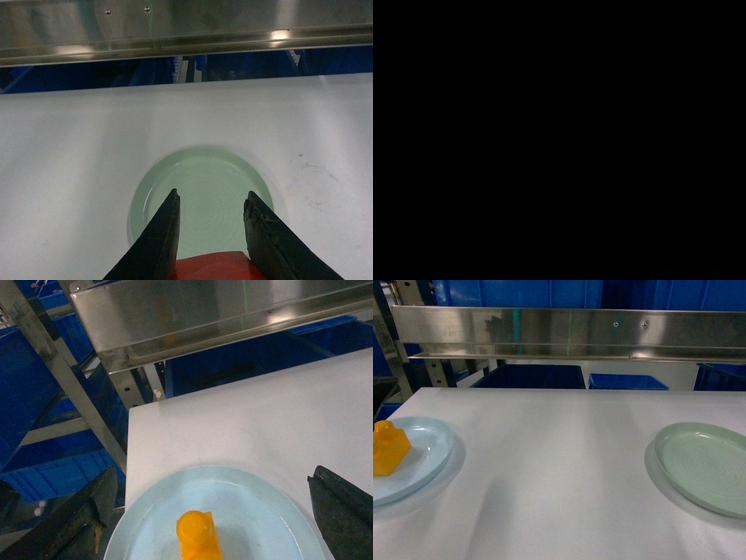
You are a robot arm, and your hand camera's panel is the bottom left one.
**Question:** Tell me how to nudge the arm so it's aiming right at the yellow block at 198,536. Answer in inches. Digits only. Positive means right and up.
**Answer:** [-0.1, -3.2]

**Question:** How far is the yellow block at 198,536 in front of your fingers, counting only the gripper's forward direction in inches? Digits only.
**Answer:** 1.1

